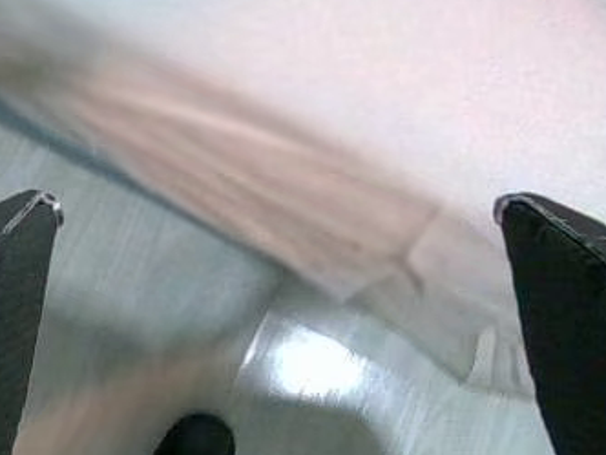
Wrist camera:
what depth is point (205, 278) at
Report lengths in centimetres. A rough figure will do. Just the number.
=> 70
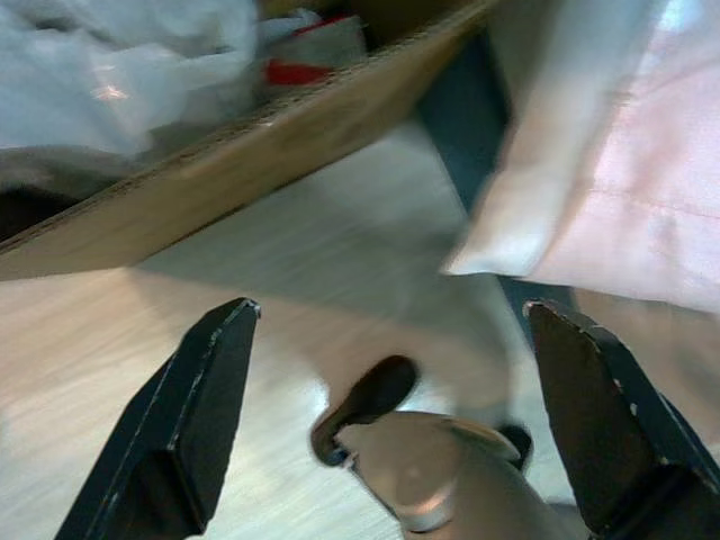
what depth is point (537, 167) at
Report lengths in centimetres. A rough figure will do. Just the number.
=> 22
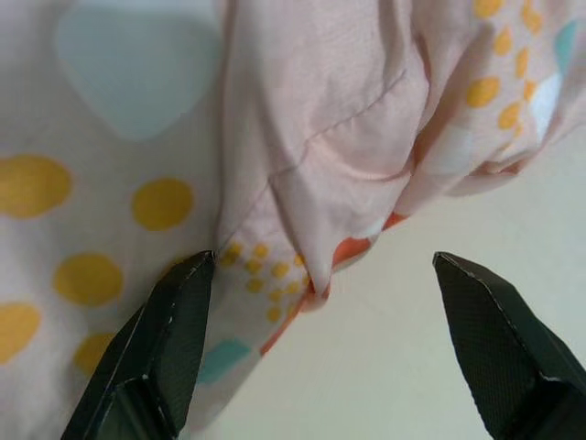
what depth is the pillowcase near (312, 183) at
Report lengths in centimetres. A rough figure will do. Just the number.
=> 9
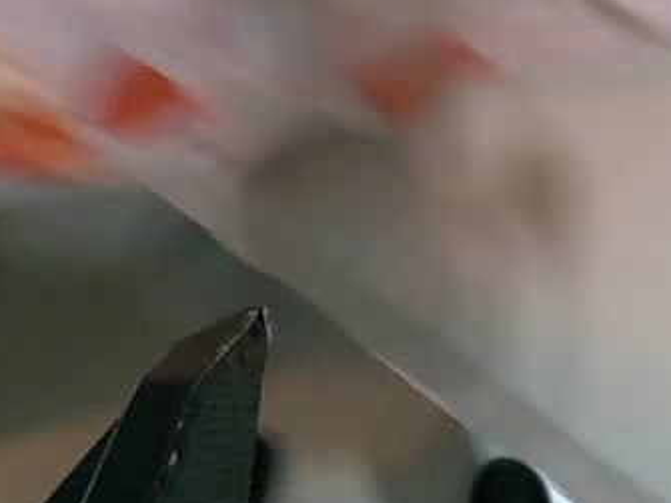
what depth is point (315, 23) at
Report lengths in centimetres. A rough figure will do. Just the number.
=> 19
